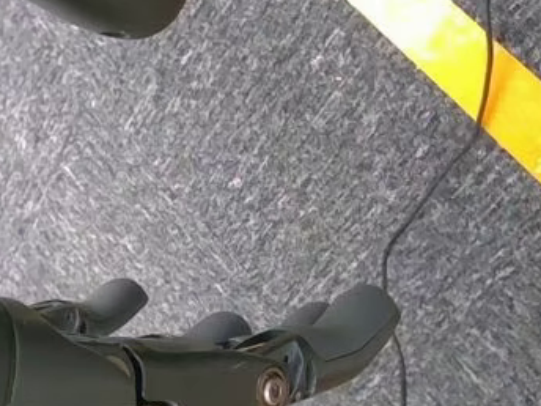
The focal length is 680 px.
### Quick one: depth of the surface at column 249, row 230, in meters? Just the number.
0.678

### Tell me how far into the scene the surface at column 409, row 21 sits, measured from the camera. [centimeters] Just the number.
55.0

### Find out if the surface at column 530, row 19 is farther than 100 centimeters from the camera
No

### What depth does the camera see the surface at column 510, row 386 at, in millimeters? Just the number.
572

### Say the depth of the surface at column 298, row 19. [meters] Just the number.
0.603

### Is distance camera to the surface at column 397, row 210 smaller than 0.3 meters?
No

